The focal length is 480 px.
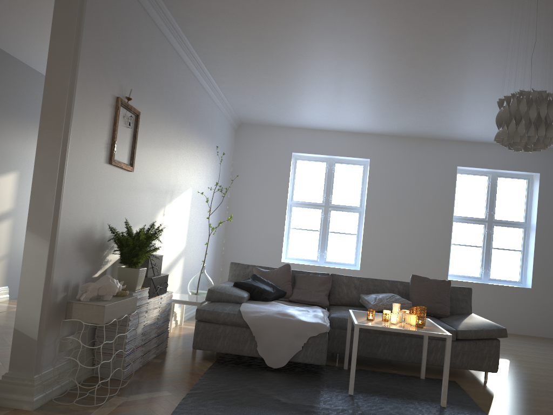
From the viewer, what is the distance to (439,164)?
7.27 metres

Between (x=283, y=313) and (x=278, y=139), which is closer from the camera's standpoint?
(x=283, y=313)

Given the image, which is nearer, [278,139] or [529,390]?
[529,390]

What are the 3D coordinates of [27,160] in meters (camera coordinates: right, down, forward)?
(-3.03, -0.67, 5.83)

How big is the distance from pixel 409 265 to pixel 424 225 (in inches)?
25.4

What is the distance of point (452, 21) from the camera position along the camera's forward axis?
3.56m

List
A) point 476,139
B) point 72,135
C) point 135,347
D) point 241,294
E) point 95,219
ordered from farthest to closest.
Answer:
point 476,139, point 241,294, point 135,347, point 95,219, point 72,135

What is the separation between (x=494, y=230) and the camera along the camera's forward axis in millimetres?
7389

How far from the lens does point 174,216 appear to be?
4.87 meters

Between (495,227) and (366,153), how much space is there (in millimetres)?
2292

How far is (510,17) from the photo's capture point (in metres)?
3.42

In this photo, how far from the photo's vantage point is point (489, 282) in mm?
7313

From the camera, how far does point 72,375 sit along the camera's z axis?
118 inches

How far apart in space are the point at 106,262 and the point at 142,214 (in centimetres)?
70

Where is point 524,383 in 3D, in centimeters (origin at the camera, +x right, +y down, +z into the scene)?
(218, 148, 421)

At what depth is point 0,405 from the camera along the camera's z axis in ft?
8.48

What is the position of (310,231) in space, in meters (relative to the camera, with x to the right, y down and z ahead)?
(0.54, 0.25, 7.64)

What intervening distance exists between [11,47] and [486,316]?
7073 mm

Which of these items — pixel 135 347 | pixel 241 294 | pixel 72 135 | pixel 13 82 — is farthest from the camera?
pixel 13 82

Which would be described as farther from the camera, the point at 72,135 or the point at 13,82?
the point at 13,82

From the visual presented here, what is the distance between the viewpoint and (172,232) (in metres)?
4.85

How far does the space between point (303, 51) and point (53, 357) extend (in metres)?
3.24

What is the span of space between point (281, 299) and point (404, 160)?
3346 millimetres
